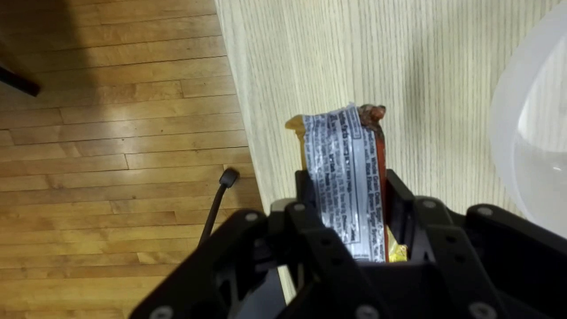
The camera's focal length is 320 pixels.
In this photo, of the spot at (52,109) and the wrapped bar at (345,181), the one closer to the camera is the wrapped bar at (345,181).
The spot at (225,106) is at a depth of 1.020 metres.
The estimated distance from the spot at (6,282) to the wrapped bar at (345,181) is 1.775 metres.
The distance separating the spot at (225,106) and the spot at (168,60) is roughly 0.218 metres.
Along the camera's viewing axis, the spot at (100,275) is 1.319 metres out.
